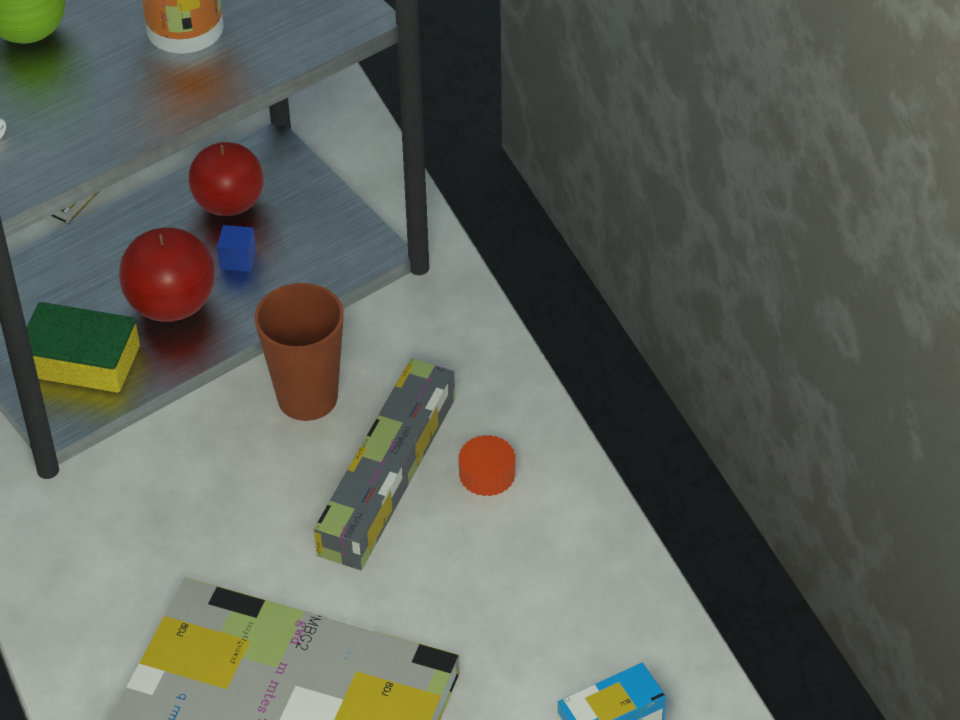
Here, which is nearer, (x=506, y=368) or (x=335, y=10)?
(x=335, y=10)

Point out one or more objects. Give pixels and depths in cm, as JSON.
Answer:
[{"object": "cup", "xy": [302, 347], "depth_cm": 198.9}, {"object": "block", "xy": [236, 248], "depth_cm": 215.0}]

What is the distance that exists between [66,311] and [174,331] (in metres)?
0.097

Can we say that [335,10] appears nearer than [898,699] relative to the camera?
Yes

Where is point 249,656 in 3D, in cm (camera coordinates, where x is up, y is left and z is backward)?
(-23.2, 18.0, -188.4)

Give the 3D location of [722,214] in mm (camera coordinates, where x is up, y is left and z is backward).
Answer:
(154, -257, -2555)

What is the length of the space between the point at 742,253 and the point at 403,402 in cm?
62.5

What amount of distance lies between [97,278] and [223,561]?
1.089 feet

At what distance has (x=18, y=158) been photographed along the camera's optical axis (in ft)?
6.143

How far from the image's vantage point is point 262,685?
1866 millimetres

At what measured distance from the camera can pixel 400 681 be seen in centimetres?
186.7

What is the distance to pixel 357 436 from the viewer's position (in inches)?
81.24

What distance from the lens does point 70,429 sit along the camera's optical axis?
2051mm

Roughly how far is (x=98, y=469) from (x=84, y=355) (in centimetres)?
9.9

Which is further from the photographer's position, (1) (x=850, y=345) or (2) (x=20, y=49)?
(1) (x=850, y=345)

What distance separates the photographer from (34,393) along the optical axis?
6.420ft

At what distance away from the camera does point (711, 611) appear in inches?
105.95

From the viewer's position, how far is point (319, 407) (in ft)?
6.772
